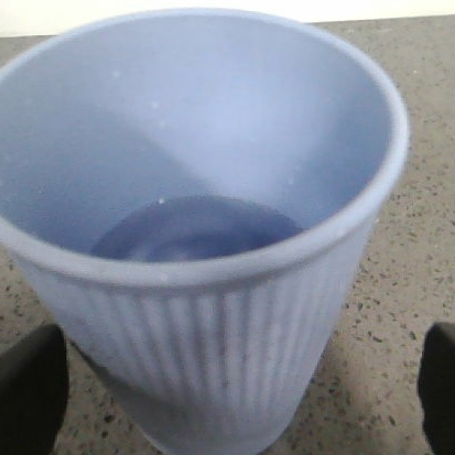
Question: Tell me whether the jaws would still fall short of the light blue ribbed cup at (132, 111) once pushed 8 centimetres along their axis. Return a boolean.
Answer: False

Question: If you want to line up with the light blue ribbed cup, is it a left or a right move? Answer in a sentence.
Answer: Relative to the gripper, the light blue ribbed cup is on the left.

